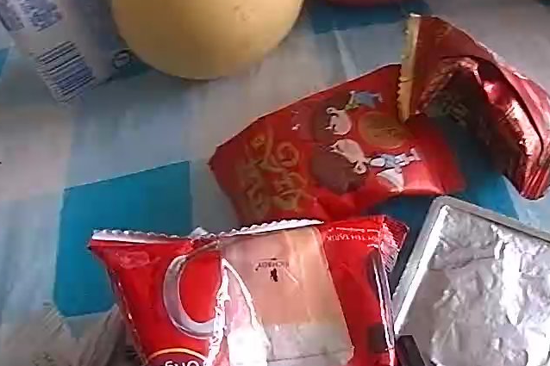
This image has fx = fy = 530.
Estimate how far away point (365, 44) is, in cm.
21.6
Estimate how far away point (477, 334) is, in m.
0.14
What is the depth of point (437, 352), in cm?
13.9
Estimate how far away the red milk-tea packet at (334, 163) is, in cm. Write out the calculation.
True span ≈ 7.0 cm
Endpoints: (234, 203), (431, 125)
Span in pixels = √((431 − 234)² + (203 − 125)²) = 212 px
Distance = focal length × true span / span in pixels = 530 × 7.0 / 212 = 17.5 cm
